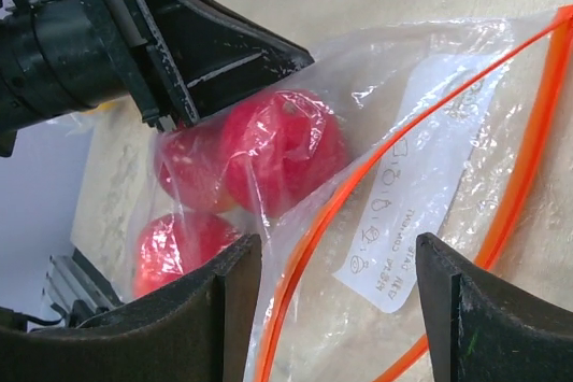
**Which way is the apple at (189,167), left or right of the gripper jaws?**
Hmm, left.

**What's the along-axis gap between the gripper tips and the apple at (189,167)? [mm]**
95 millimeters ahead.

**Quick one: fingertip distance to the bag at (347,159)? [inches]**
Something like 4.0 inches.

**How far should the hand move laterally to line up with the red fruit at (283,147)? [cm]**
Roughly 2.9 centimeters left.

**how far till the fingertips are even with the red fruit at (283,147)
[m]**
Approximately 0.077 meters.

